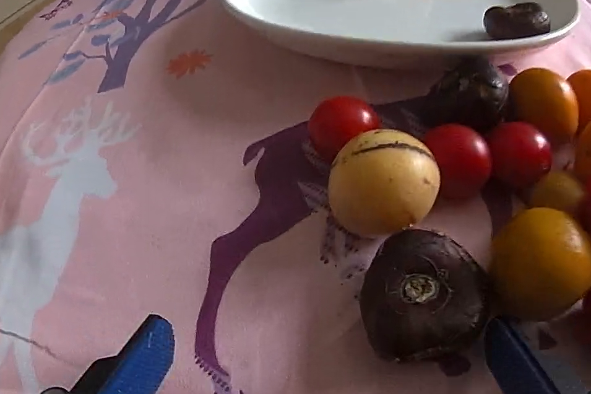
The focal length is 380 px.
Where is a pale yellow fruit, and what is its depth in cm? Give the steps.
Location: (383, 186)
Edge pixels: (328, 183), (439, 183)
Size in the image = 439 - 328 = 111 px
Physical size ≈ 3.8 cm
Distance from the camera = focal length × physical size / size in the image = 380 × 3.8 / 111 = 13.0 cm
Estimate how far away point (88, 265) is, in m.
0.149
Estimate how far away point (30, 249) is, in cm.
15.6
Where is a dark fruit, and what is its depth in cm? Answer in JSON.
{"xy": [424, 292], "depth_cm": 11.0}
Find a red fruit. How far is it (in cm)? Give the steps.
Location: (462, 152)
Edge pixels: (449, 123), (472, 195)
Size in the image = √((472 - 449)² + (195 - 123)²) = 76 px
Physical size ≈ 3.0 cm
Distance from the camera = focal length × physical size / size in the image = 380 × 3.0 / 76 = 15.0 cm
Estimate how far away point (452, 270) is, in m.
0.113
